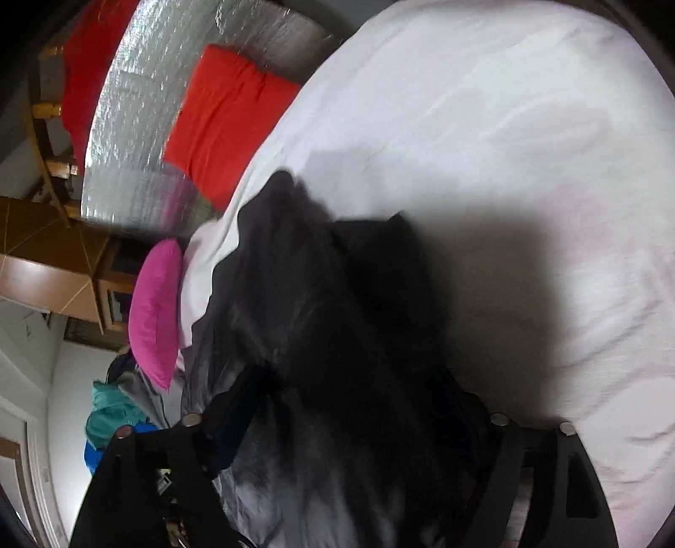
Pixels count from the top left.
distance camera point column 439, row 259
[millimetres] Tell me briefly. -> 117 mm.
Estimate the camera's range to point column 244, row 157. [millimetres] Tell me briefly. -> Somewhere near 530 mm.
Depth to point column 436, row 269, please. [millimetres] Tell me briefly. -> Maybe 118 mm.
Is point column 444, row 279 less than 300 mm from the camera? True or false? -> True.
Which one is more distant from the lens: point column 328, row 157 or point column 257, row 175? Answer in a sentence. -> That would be point column 257, row 175.
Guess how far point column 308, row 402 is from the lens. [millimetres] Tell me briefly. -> Looks like 99 mm.
